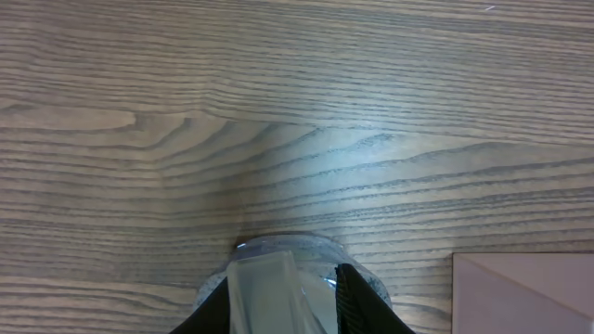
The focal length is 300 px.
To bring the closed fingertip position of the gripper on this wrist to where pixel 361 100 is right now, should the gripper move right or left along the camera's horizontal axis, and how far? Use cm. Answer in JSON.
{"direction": "right", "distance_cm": 4.8}

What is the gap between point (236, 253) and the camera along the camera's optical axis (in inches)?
8.54

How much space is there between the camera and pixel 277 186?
0.219m

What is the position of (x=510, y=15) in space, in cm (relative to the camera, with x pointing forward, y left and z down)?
(23.0, -16.4, -11.8)

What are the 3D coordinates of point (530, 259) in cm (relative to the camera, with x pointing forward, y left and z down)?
(22.3, -17.4, 6.8)

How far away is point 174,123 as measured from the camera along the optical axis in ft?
0.714

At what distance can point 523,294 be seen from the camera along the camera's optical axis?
0.730 feet

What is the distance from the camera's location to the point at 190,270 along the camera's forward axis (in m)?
0.216

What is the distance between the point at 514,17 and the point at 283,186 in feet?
0.721

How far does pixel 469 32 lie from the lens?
0.228 metres

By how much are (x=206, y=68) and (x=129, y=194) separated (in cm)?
10.7

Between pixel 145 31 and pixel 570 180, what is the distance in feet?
1.111

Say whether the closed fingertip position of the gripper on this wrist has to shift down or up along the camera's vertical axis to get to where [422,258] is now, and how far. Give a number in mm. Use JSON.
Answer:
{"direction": "down", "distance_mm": 33}

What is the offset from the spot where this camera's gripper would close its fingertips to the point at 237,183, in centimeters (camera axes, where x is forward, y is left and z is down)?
(12.3, 4.3, -2.3)

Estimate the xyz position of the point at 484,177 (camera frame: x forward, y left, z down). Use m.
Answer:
(0.226, -0.141, 0.007)

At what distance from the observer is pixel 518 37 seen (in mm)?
229

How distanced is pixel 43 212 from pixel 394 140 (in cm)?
25.9

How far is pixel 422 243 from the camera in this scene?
0.223m

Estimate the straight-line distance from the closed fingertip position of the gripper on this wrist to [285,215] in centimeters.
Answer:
12.4

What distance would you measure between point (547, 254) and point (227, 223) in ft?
0.785

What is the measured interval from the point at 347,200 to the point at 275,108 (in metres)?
0.086

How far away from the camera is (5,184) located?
212 millimetres
